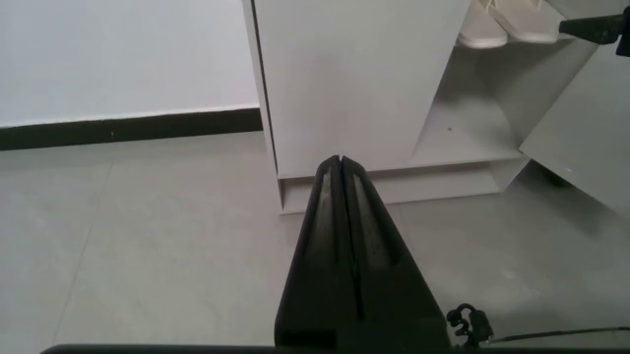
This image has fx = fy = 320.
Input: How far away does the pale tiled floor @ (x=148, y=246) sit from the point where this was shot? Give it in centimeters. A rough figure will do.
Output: Roughly 60 cm
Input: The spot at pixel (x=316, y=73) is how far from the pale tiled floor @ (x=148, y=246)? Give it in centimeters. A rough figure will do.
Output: Roughly 45 cm
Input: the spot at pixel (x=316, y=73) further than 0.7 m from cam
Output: No
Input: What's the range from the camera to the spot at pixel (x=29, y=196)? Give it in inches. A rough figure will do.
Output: Roughly 26 in
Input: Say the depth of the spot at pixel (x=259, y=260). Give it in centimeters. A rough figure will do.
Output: Roughly 59 cm
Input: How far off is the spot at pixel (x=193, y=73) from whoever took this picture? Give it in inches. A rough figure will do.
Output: Roughly 25 in
